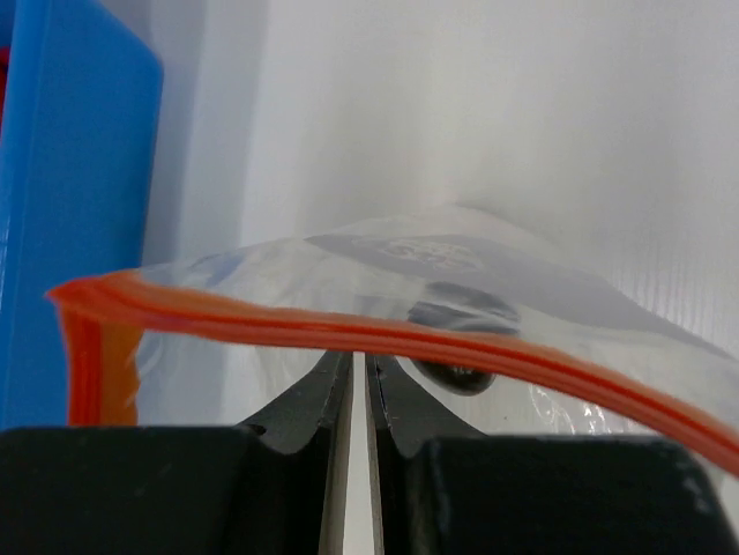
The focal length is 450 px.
(1) What depth would a depth sensor at the camera report for the surface at [375, 269] in mm?
Solution: approximately 307 millimetres
(2) Please report the distance between the lens and the surface at [351, 500]. Answer in mm.
Solution: approximately 310 millimetres
(3) camera to the surface at [203, 207] distance pls
Answer in mm.
Solution: approximately 353 millimetres
(4) Which object lies further away from the lens, the surface at [266, 199] or the surface at [575, 411]?
Solution: the surface at [266, 199]
(5) Please report the distance between the lens and the surface at [725, 327]. Answer in mm.
Solution: approximately 246 millimetres
(6) Tell me the distance from the viewpoint to the surface at [75, 120]. Answer in mm.
Solution: approximately 282 millimetres
